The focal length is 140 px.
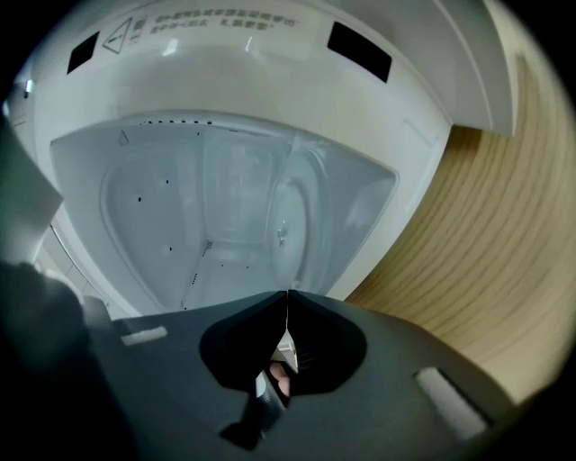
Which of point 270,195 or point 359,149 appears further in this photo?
point 270,195

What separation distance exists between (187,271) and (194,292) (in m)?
0.047

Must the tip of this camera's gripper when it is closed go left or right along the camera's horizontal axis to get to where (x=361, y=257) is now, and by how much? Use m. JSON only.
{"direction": "right", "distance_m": 0.049}

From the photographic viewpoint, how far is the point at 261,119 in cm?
3.0

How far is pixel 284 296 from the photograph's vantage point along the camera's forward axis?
0.095 metres

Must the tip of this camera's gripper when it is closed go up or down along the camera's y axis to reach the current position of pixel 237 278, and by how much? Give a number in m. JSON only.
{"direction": "down", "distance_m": 0.070}

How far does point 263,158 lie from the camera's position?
26.2cm

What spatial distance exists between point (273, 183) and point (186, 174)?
0.571ft

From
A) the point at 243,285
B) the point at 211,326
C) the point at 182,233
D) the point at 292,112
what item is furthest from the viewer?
the point at 243,285

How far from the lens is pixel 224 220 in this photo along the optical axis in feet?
1.065

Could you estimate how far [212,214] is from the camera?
31.0cm

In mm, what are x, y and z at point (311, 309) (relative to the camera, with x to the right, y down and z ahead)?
(14, 50, 75)

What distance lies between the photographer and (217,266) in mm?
313

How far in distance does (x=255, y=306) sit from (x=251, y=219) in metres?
0.284

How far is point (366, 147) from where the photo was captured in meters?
0.037

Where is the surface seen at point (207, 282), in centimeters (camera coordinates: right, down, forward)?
(-18.0, 12.1, 26.5)

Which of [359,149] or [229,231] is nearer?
[359,149]

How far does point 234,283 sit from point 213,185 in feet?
0.744

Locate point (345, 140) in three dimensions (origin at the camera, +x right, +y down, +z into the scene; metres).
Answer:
(0.017, -0.027, 0.035)

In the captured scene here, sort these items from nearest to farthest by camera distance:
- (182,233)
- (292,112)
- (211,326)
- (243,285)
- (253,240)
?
(292,112) → (211,326) → (182,233) → (243,285) → (253,240)

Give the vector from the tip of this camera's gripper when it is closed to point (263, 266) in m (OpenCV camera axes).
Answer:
(-0.059, 0.048, 0.241)

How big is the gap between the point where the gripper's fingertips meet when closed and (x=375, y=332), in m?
0.076

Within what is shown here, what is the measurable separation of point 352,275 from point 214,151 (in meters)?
0.301

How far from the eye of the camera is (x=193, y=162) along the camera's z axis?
0.697ft

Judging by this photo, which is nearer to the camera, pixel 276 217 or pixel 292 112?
pixel 292 112

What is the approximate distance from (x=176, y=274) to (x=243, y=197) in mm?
213

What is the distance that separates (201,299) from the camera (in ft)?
0.744
